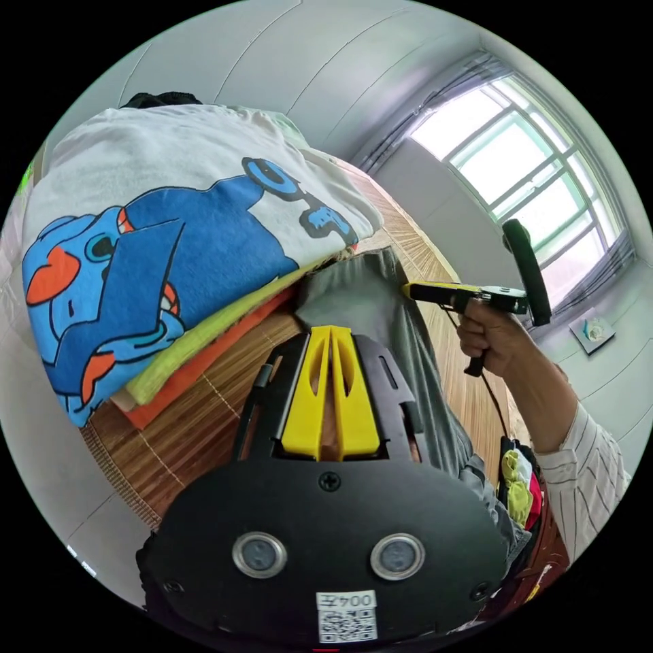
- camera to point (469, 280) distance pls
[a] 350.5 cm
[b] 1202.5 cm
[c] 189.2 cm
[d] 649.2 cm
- c
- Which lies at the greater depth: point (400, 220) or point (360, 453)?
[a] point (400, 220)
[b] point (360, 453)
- a
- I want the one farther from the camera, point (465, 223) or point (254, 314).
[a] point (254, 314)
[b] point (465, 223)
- b
